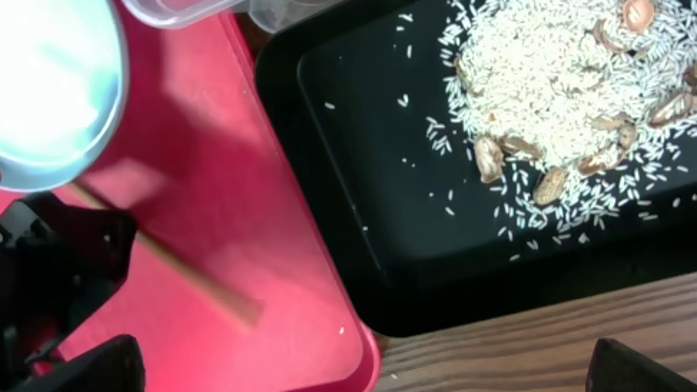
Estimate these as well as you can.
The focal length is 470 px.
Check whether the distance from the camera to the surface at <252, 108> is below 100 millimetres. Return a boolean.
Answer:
false
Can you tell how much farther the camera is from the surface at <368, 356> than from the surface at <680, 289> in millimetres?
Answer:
about 61 millimetres
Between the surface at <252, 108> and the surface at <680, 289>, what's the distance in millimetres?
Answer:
about 278 millimetres
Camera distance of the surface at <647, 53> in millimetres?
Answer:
about 227 millimetres
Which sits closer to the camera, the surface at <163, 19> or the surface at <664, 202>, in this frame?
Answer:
the surface at <163, 19>
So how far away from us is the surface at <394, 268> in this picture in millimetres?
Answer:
about 304 millimetres
